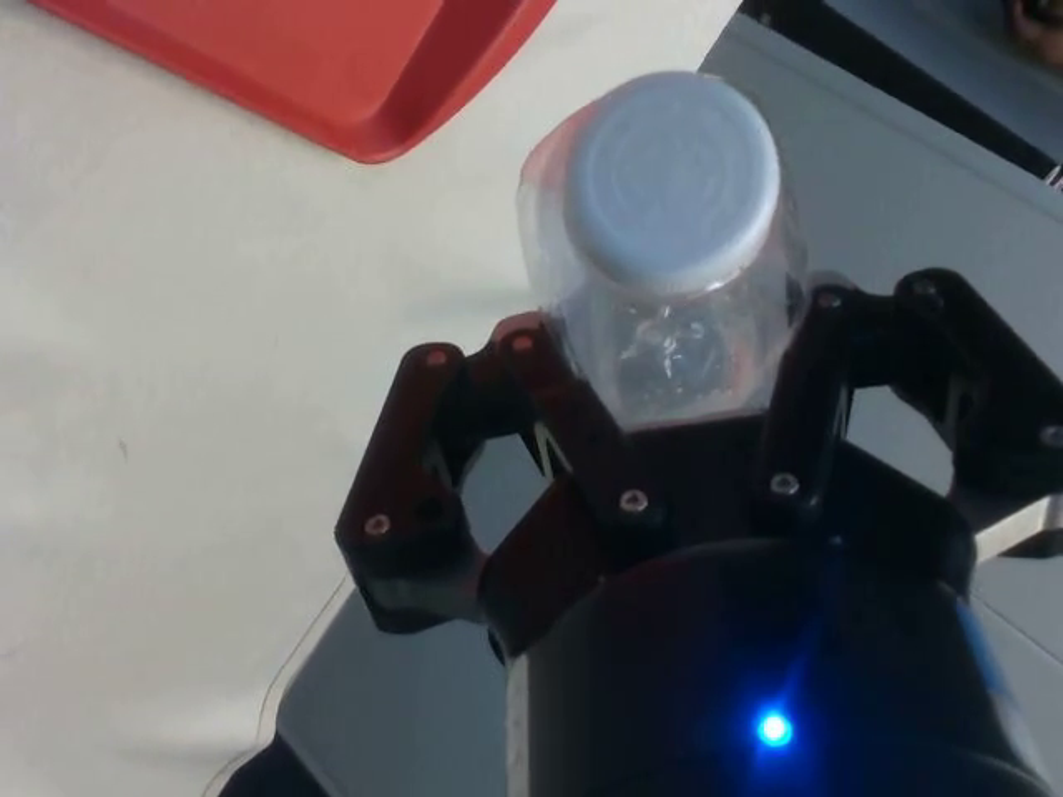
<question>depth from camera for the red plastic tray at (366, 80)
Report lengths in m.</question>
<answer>~0.460 m.</answer>
